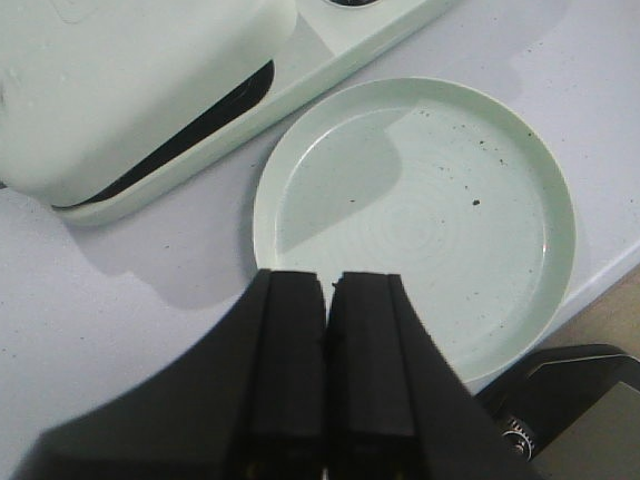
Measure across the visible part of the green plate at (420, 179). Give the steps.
Physical size: about 18.3 cm
Edges: (286, 132), (565, 289)
Size in pixels = sqrt((565 - 286)^2 + (289 - 132)^2) = 320 px
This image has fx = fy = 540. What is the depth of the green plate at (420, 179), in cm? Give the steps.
Distance from the camera = focal length * physical size / size in pixels = 540 * 18.3 / 320 = 30.9 cm
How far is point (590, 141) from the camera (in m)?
0.345
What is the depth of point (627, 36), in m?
0.369
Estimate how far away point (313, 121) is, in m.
0.342
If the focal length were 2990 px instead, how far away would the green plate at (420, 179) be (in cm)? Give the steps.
Distance from the camera = focal length * physical size / size in pixels = 2990 * 18.3 / 320 = 171.0 cm
